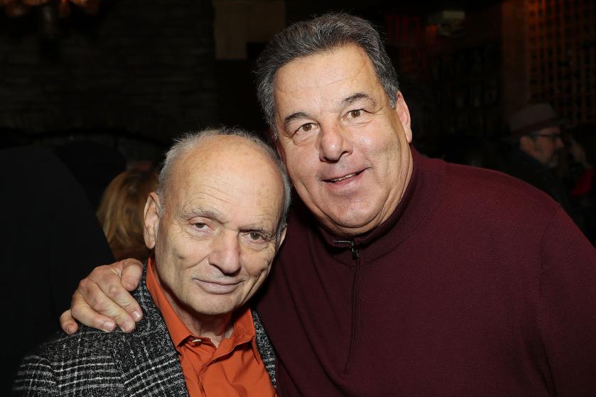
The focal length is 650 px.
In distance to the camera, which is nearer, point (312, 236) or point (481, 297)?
point (481, 297)

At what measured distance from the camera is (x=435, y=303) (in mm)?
1459

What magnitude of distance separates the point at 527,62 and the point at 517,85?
261mm

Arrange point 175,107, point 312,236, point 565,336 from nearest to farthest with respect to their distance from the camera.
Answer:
point 565,336, point 312,236, point 175,107

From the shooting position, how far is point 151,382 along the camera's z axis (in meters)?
1.42

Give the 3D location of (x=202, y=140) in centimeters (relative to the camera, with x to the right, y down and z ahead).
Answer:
(-23, -14, 159)

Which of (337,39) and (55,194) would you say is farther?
(55,194)

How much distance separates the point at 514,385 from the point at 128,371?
0.86m

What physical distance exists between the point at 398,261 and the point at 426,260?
0.07 m

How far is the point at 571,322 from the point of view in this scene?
138cm

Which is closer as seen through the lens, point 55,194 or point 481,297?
point 481,297

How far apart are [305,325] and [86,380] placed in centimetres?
54

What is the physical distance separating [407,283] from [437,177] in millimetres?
282

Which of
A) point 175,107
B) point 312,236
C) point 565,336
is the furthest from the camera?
point 175,107

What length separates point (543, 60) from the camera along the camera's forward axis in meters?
6.81

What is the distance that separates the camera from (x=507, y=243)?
1446mm

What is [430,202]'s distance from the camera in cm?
155

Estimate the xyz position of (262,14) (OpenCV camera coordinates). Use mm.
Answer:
(-507, -2632, 9289)

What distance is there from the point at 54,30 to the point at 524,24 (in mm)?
4850

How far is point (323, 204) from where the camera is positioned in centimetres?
158

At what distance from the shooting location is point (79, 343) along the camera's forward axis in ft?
4.74

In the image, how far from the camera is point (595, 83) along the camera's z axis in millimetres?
6110

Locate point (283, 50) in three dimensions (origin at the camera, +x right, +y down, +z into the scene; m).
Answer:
(-0.03, -0.36, 1.58)
